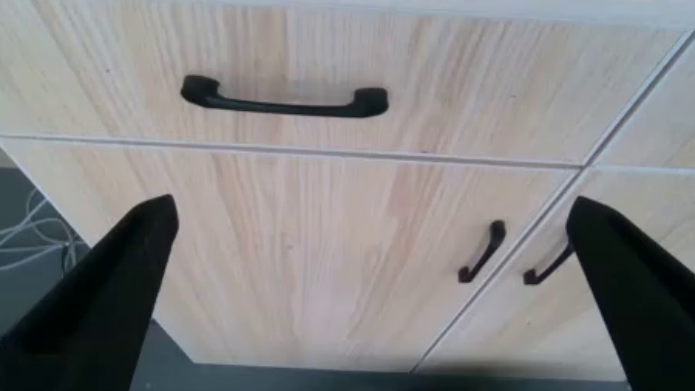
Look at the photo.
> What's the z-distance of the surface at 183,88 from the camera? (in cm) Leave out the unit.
31.4
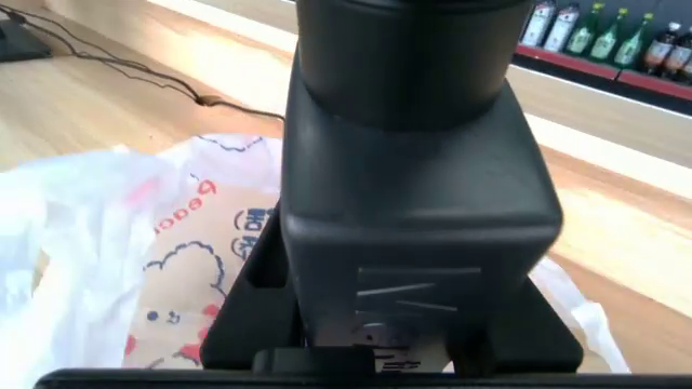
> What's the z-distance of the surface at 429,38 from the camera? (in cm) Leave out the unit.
4.5
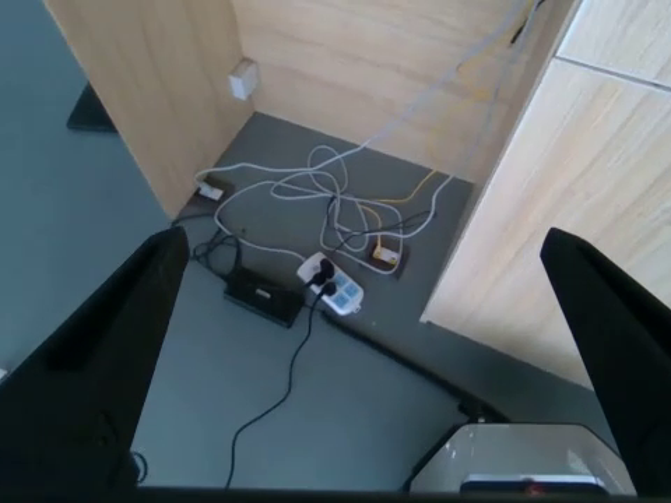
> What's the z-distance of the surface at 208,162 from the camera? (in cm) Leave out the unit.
125.0
